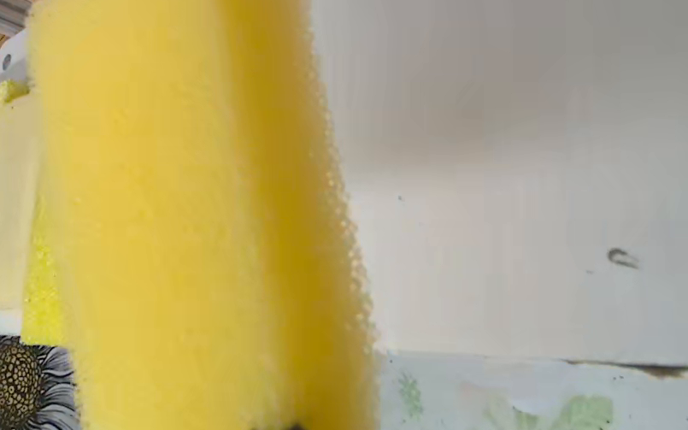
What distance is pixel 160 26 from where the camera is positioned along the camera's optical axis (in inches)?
3.99

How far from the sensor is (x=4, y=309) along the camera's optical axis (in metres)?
0.29

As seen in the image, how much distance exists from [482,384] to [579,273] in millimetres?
393

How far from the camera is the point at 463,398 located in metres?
0.54

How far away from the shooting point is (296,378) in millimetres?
93

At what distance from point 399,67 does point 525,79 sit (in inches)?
1.69

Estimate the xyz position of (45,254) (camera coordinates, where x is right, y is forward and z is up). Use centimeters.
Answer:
(-14.9, 27.4, -1.8)

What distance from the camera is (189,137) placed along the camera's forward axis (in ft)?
0.33

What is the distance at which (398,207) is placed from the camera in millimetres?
190

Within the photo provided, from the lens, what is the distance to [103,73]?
11.3 centimetres

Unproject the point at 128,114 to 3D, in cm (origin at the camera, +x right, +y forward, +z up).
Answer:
(-4.3, 10.9, 1.9)

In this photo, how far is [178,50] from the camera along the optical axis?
99mm

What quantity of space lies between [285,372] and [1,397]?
0.78 meters

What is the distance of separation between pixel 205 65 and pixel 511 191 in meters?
0.10

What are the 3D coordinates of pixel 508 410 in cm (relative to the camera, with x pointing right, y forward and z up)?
(12.9, 51.5, -14.5)

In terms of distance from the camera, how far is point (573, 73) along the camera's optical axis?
0.16m
